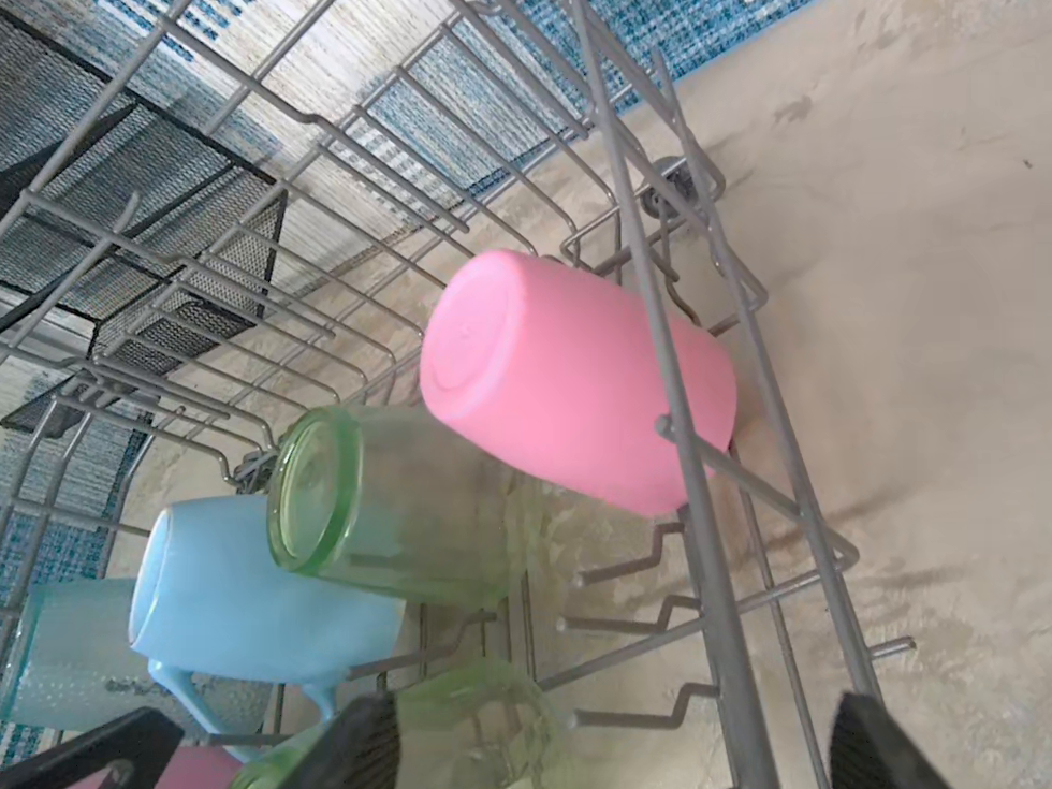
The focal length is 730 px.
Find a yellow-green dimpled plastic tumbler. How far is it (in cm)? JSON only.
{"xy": [398, 513], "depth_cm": 27.7}
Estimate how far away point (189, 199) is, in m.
0.584
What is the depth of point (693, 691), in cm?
30.1
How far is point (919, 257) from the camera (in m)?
0.324
